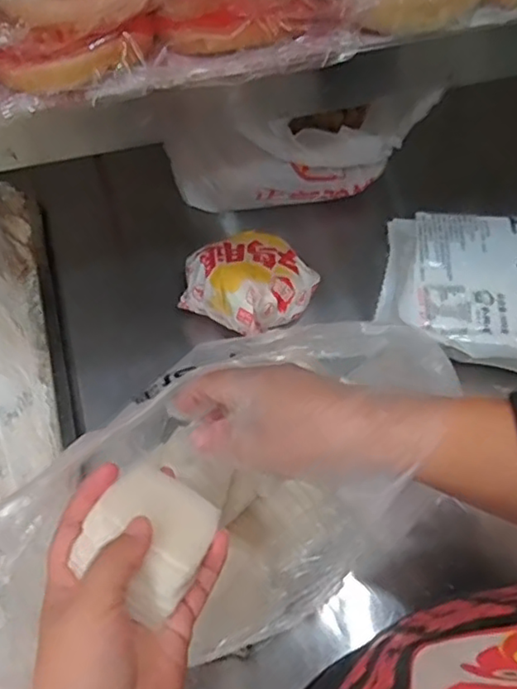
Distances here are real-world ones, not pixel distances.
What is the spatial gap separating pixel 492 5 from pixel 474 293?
231 millimetres

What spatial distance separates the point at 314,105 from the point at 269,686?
47.9 cm

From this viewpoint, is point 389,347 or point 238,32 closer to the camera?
point 238,32

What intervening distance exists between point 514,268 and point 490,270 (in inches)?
0.85

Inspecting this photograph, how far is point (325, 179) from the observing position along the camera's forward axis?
620mm

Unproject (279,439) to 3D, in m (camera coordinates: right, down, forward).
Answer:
(0.011, 0.052, 0.346)

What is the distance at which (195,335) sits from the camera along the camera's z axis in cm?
61.2

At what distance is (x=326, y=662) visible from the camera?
458 mm

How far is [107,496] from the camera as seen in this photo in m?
0.333

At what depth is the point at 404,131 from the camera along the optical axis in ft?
1.964

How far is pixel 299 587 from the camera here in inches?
16.93

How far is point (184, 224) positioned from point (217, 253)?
0.164 meters

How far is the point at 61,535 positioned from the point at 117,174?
50.9cm

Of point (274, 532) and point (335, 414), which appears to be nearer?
point (335, 414)

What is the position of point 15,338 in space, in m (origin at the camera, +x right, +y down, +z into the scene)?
(-0.216, -0.005, 0.552)

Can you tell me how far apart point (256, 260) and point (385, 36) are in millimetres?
231

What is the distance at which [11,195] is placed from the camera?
2.145 feet

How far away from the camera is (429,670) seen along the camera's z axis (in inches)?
9.85

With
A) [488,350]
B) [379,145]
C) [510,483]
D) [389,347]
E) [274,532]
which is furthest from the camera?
[379,145]

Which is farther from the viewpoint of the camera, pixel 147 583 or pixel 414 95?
pixel 414 95

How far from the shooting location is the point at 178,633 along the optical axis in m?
0.316

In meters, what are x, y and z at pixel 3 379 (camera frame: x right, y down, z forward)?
(-0.213, 0.029, 0.520)

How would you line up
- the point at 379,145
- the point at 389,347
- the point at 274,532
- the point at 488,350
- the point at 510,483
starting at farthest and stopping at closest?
the point at 379,145, the point at 488,350, the point at 274,532, the point at 389,347, the point at 510,483
